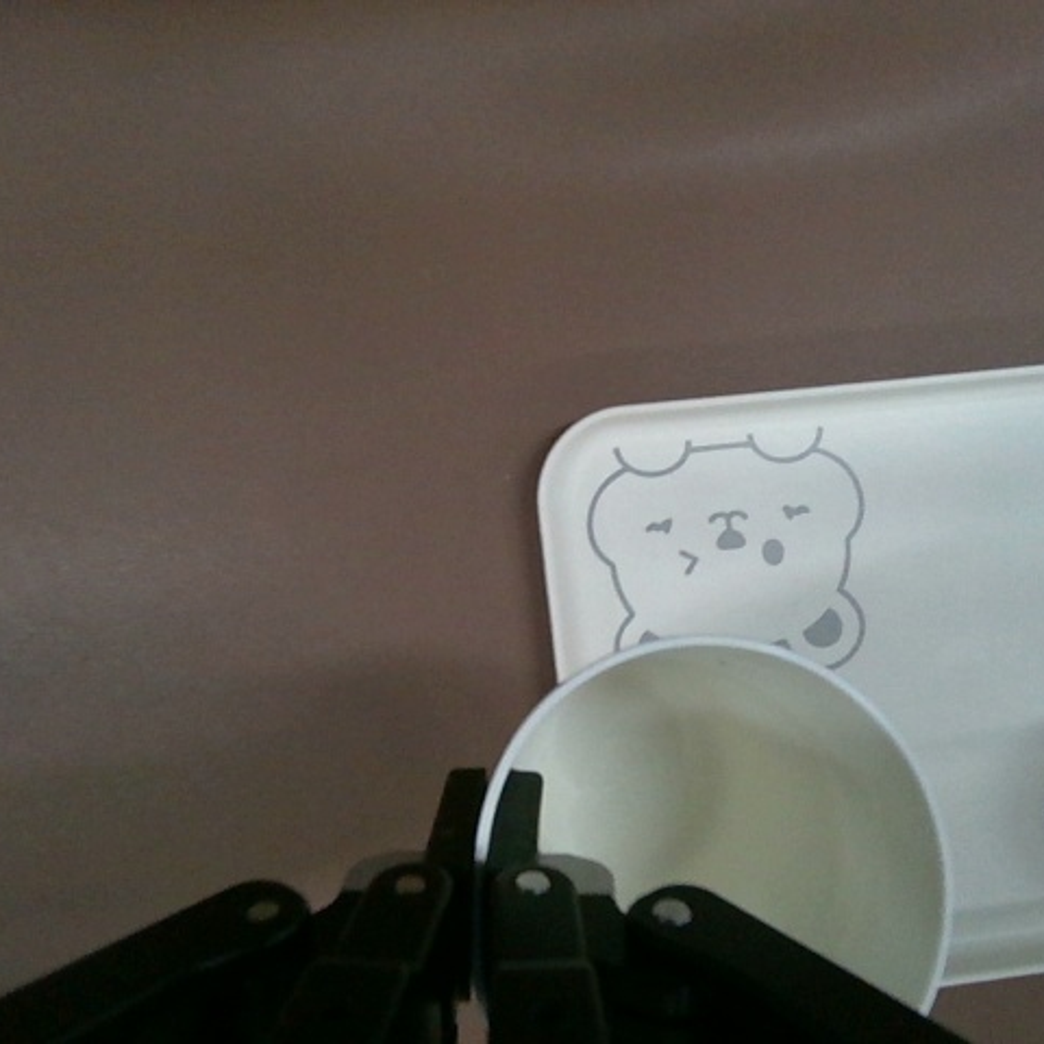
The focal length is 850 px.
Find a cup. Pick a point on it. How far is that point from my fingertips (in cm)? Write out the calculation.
Where the fingertips would meet: pixel (491, 850), depth ≈ 16.4 cm
Cup: pixel (723, 766), depth ≈ 20.3 cm
Forward = object depth − fingertip depth = 20.3 − 16.4 = 3.9 cm
Right of the fingertips ≈ 5.3 cm
Down from the fingertips ≈ -0.6 cm
Total distance = √(forward² + right² + down²) = √(3.9² + 5.3² + (-0.6)²) = 6.6 cm
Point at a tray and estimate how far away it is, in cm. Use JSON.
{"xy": [999, 544], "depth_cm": 31.7}
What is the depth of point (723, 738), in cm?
20.2
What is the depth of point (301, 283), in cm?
30.7
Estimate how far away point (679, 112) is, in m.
0.316
